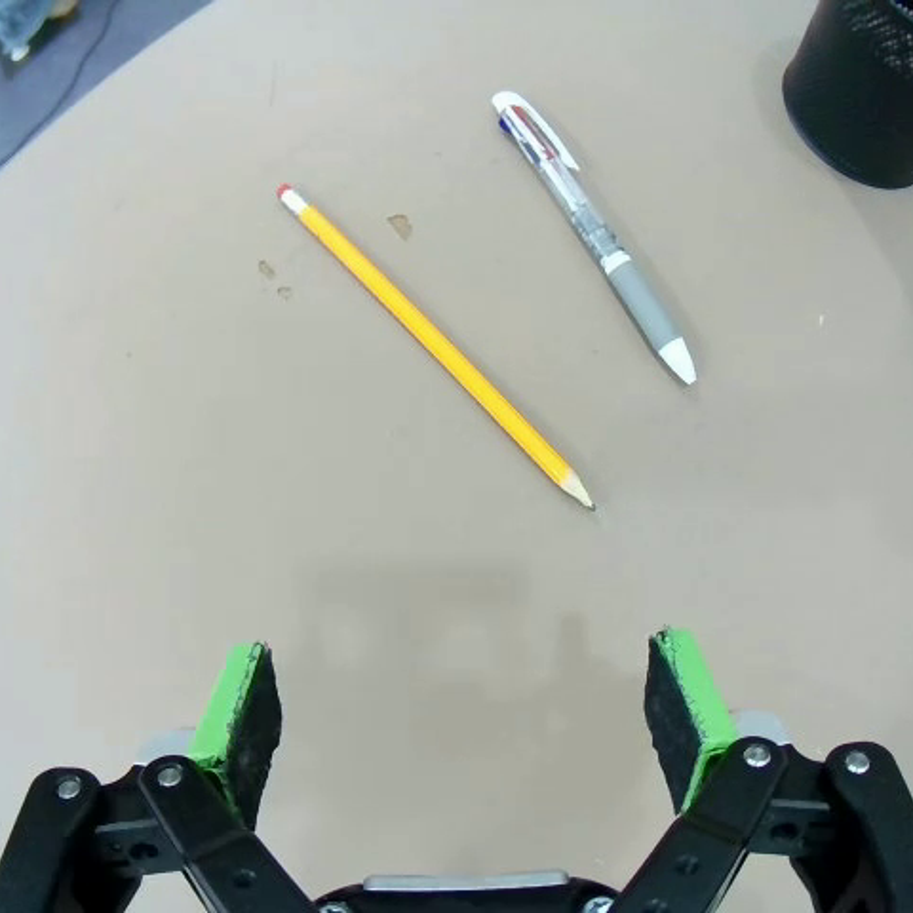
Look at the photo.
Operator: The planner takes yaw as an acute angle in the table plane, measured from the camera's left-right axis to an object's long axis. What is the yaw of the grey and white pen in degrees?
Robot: 62°
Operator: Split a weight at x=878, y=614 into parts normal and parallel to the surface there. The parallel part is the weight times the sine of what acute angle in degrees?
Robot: 0°
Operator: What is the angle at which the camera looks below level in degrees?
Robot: 80°
